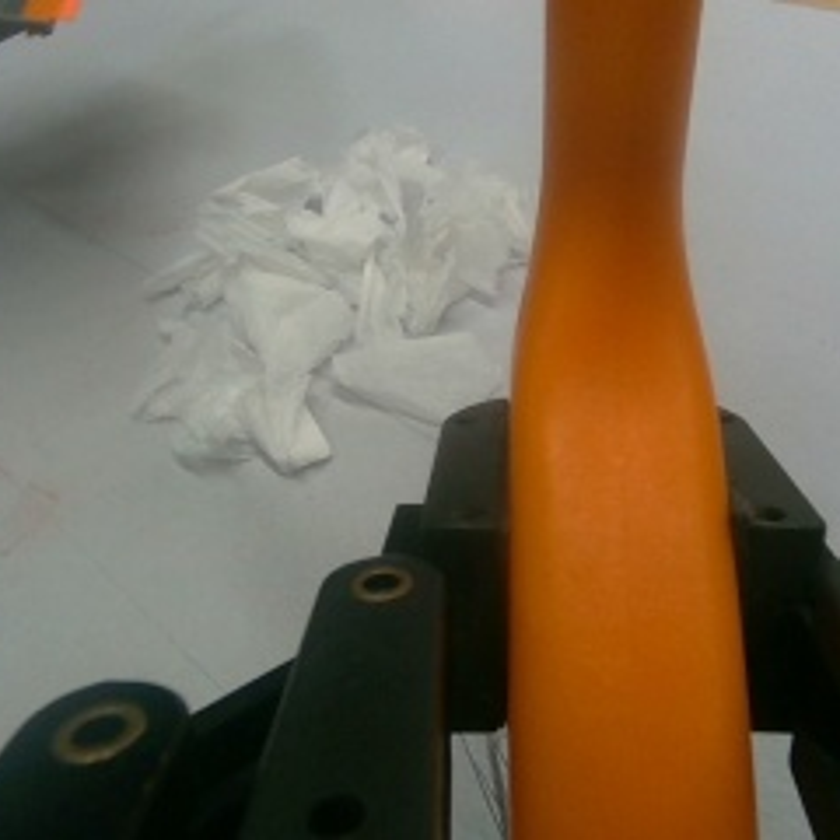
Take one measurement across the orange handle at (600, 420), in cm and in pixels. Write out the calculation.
Actual size ≈ 2.3 cm
Endpoints: (511, 423), (717, 417)
Size in the image = √((717 - 511)² + (423 - 417)²) = 206 px
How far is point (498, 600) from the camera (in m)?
0.078
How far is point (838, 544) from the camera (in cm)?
20.0
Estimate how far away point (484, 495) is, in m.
0.083
